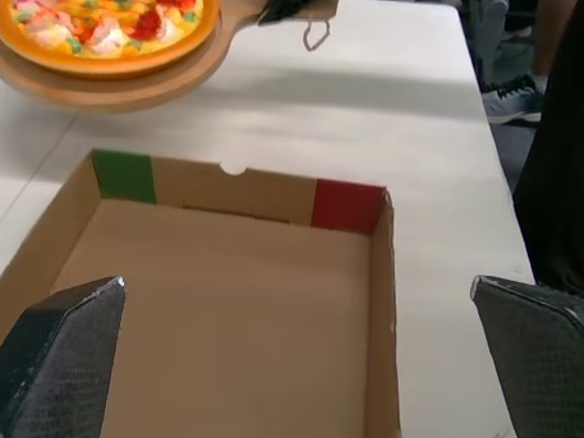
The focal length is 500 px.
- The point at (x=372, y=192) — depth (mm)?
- approx. 340 millimetres
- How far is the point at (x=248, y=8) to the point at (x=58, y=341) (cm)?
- approx. 39.4 centimetres
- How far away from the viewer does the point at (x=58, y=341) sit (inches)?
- approx. 2.6 inches
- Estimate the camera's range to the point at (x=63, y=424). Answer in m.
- approx. 0.066 metres
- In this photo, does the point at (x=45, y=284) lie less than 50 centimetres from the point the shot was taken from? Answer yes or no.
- yes
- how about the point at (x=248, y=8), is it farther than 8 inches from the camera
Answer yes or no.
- yes
